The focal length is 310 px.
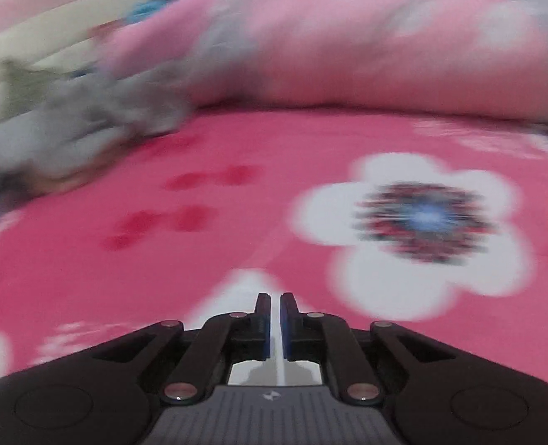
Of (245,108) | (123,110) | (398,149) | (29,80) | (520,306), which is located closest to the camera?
(520,306)

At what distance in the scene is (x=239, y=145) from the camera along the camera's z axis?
44.4 centimetres

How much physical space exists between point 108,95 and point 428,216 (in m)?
0.509

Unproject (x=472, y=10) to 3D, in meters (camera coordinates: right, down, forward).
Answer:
(0.328, -0.353, 0.340)

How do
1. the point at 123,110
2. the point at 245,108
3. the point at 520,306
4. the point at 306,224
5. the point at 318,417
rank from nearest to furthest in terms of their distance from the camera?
the point at 318,417
the point at 520,306
the point at 306,224
the point at 123,110
the point at 245,108

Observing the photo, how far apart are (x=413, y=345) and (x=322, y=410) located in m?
0.041

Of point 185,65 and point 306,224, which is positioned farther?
point 185,65

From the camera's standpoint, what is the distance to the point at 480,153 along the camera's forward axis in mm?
362

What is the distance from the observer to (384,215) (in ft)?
0.987

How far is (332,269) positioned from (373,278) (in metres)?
0.037

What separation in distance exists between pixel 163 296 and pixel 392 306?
192 millimetres

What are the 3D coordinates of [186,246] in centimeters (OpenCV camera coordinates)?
(-8.7, 2.4, 30.1)

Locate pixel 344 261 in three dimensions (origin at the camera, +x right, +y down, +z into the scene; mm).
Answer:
(61, 34, 265)

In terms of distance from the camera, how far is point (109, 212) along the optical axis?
0.360 meters

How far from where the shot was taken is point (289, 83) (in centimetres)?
48.2

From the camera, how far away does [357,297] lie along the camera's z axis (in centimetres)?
23.6

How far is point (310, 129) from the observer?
17.75 inches

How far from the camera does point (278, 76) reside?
0.474 m

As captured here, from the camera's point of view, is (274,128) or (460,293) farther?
(274,128)

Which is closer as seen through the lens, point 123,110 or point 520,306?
point 520,306

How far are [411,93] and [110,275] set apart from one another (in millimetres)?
492

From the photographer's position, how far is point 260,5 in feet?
1.425

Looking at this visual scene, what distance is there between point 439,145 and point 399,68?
13.8cm
